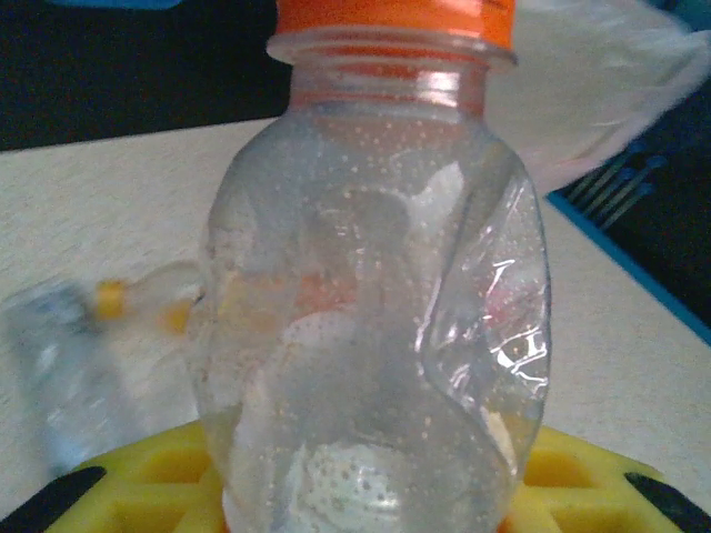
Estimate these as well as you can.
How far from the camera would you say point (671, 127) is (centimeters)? About 61.8 centimeters.
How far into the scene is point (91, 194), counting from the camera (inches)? About 16.7 inches.
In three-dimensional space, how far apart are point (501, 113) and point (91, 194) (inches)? Best guess: 15.1 inches.
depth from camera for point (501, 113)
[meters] It's roughly 0.281 meters from the lens.
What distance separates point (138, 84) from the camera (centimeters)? 45.6 centimeters from the camera.
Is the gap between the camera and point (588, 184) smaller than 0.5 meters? Nope.
